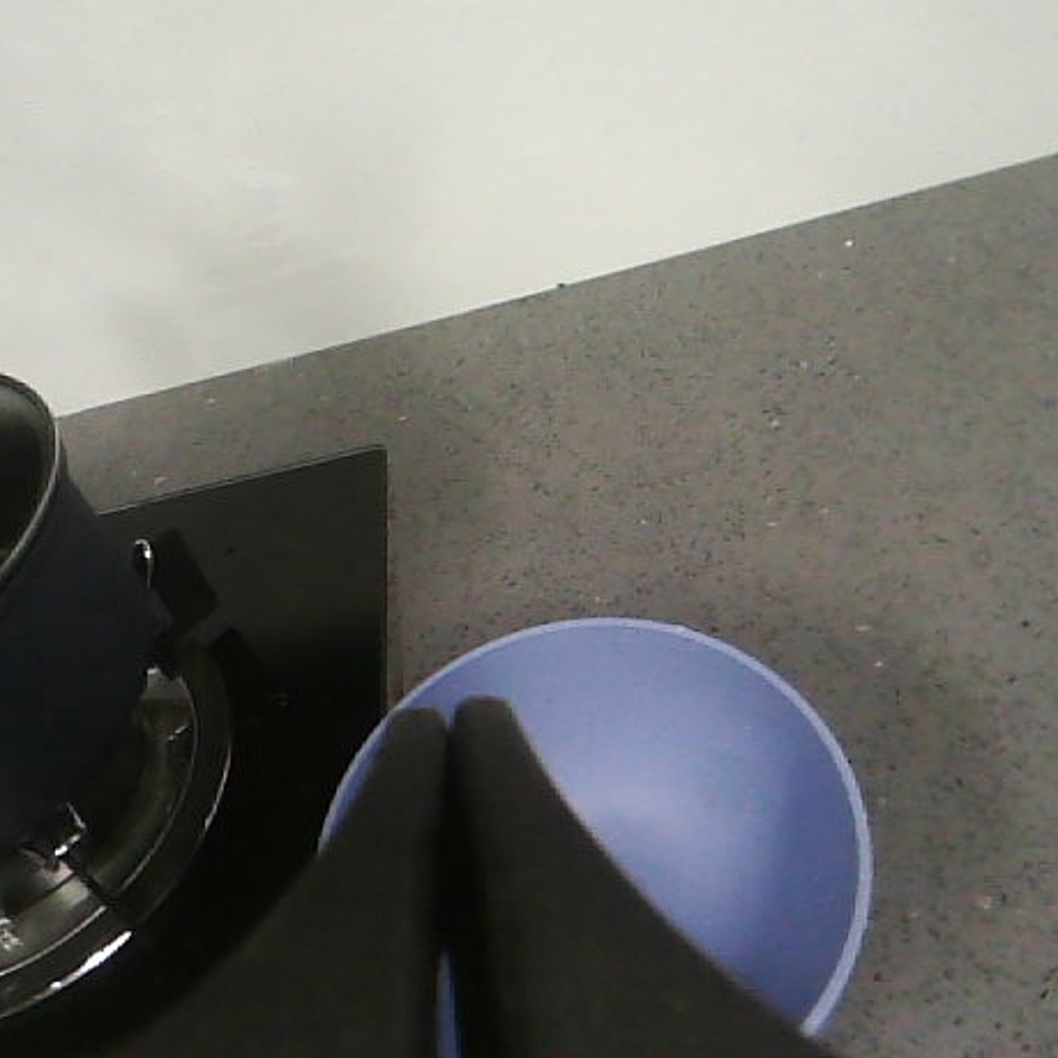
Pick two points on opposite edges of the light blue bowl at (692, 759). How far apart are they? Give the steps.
Physical size ≈ 13.1 cm
Opposite edges: (518, 634), (868, 917)
Apparent size = sqrt((868 - 518)^2 + (917 - 634)^2) = 450 px
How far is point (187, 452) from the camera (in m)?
0.60
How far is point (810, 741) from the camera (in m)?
0.31
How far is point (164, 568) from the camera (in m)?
0.46
